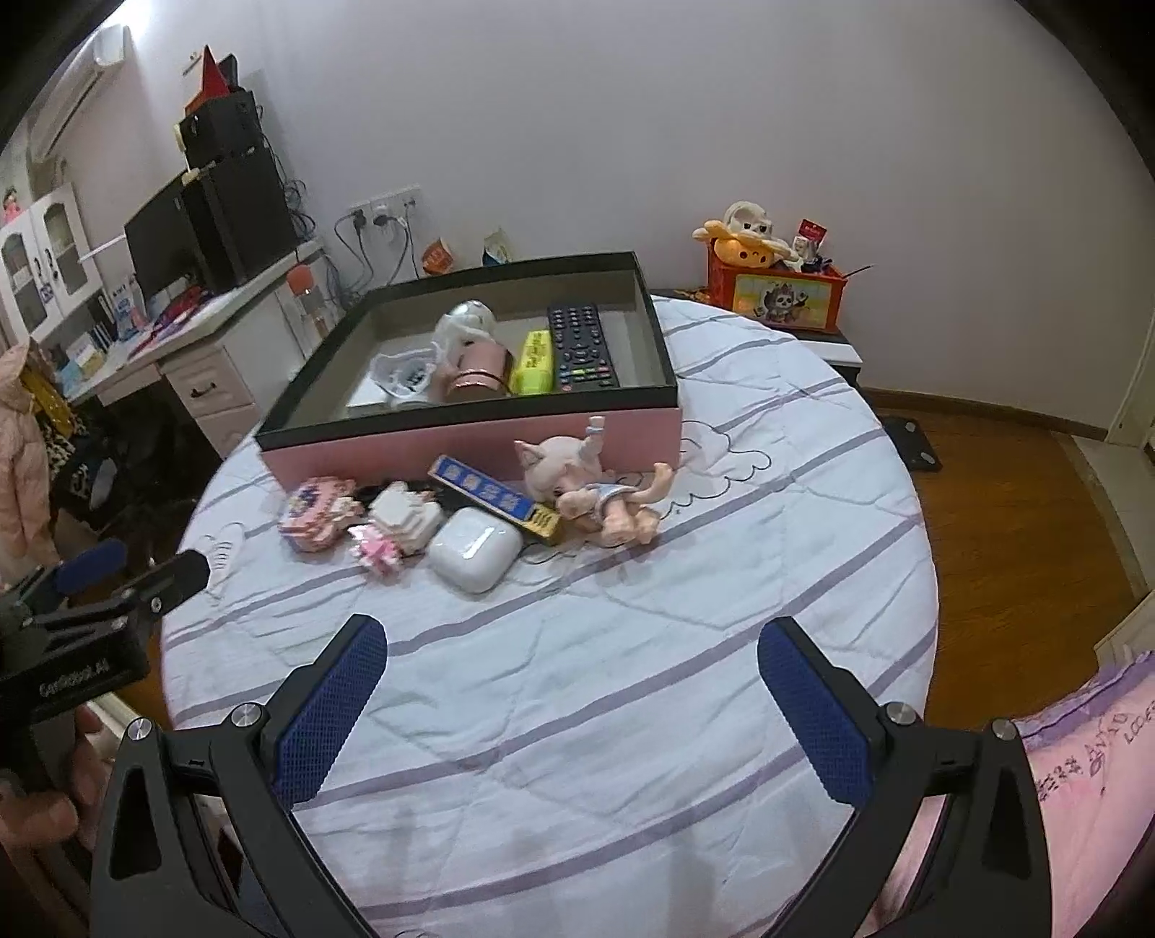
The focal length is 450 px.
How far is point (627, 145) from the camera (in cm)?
85.3
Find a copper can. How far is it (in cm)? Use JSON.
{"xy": [473, 372], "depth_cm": 27.0}
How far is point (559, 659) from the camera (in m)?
0.189
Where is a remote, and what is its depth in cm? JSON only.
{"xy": [582, 347], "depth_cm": 33.2}
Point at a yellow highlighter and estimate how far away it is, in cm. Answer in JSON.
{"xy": [535, 361], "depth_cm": 32.4}
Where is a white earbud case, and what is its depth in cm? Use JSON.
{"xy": [473, 549], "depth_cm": 21.8}
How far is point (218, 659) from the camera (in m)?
0.195
